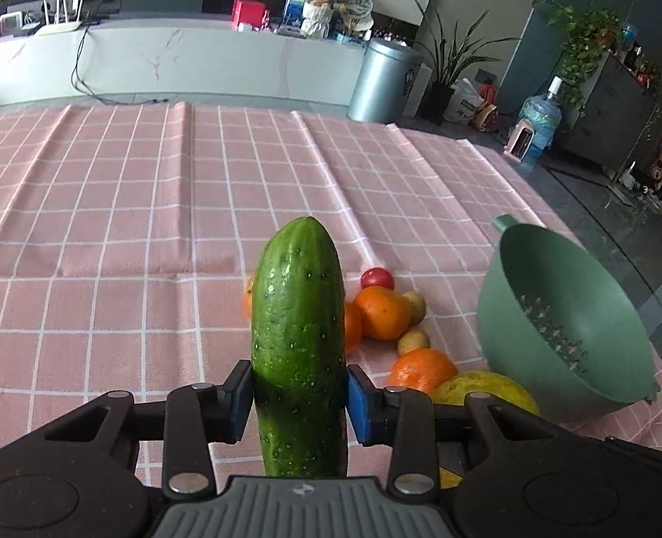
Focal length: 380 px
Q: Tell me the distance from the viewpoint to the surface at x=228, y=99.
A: 153 cm
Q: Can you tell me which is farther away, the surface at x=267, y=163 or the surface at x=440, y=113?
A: the surface at x=440, y=113
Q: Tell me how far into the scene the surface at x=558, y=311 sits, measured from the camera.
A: 37 cm
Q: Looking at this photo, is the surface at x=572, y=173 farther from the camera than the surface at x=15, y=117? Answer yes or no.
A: yes
